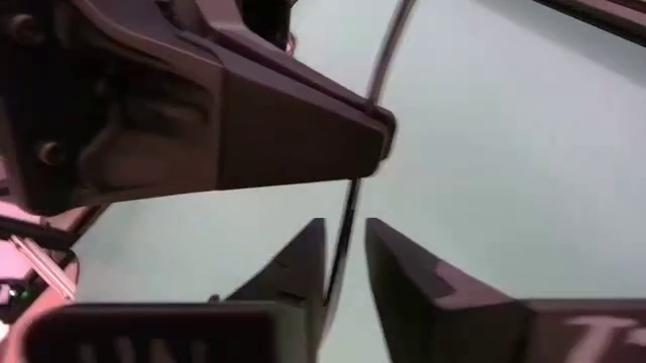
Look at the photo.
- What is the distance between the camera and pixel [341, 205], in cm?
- 29.9 cm.
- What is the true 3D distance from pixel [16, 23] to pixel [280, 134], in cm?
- Straight line: 5.3 cm.
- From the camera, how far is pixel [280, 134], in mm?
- 74 mm.
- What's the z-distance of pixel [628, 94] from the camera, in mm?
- The depth is 199 mm.
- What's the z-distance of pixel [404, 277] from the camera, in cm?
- It's 7.2 cm away.
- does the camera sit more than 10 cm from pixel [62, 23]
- Nope
